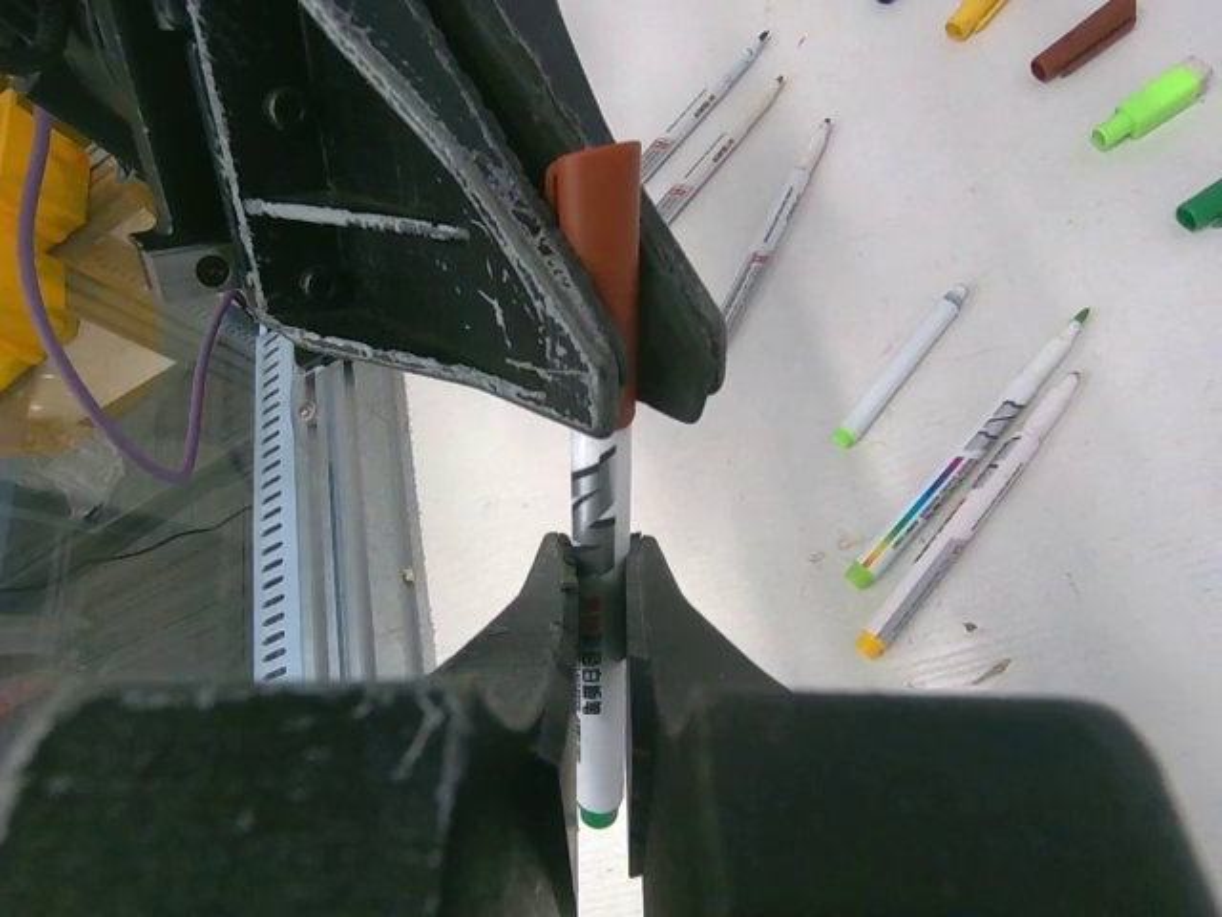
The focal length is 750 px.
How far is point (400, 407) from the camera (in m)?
0.431
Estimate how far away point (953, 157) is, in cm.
32.5
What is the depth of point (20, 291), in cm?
61.8
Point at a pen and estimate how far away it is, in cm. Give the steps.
Pixel: (1007, 467)
Opposite edges: (864, 654), (1077, 374)
Span in pixels = √((1077 − 864)² + (654 − 374)²) = 352 px
Physical span ≈ 12.9 cm
Depth = focal length × physical span ÷ span in pixels = 750 × 12.9 ÷ 352 = 27.5 cm
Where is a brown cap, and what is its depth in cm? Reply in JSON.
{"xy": [592, 182], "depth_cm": 10.1}
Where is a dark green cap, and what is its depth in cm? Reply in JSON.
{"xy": [1190, 218], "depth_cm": 26.9}
